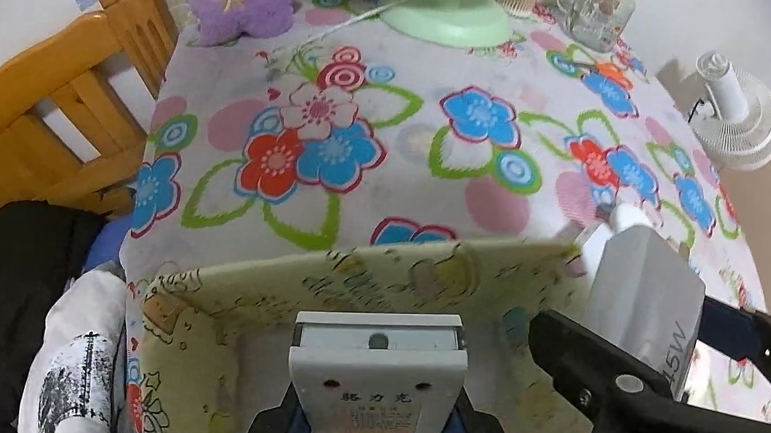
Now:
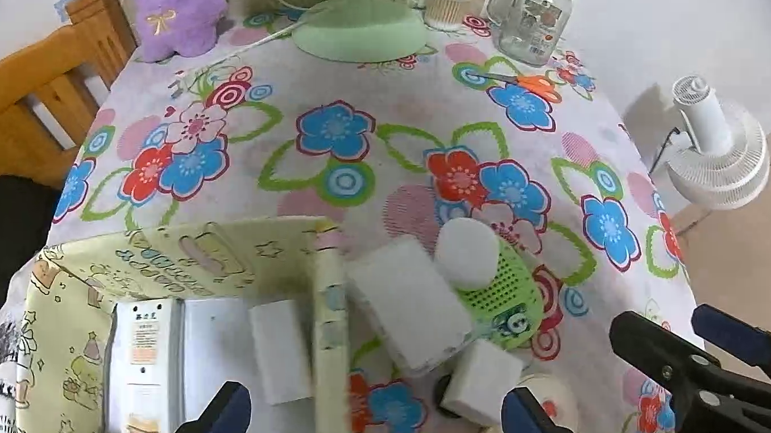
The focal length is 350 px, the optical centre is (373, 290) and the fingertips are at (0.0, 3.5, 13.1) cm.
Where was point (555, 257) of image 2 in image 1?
[672, 230]
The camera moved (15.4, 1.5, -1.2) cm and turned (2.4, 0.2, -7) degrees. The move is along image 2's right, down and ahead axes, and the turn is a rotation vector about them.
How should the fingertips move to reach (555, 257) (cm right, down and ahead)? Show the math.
Same point in image 1: (672, 230)
Lens distortion: too large to triangulate
Depth ≈ 27.4 cm
Right of the camera ≈ 15.9 cm
Down from the camera ≈ -2.9 cm
Offset = (right, down, depth) - fingertips = (15.9, -2.9, 27.4) - (0.0, 3.5, 13.1) = (15.9, -6.4, 14.3) cm
Between the fingers? no
